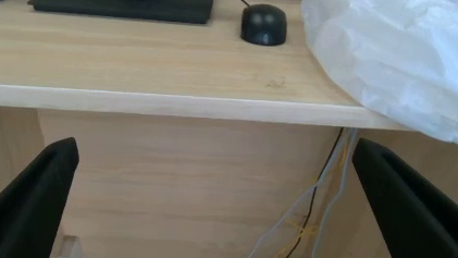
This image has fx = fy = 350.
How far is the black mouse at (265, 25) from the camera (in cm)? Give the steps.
Actual span ≈ 5.0 cm
Edge pixels: (242, 25), (286, 25)
Apparent span = 286 − 242 = 44 px
Depth = focal length × actual span / apparent span = 350 × 5.0 / 44 = 39.8 cm
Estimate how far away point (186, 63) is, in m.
0.34
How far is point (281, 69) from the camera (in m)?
0.34
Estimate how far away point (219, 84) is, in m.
0.31
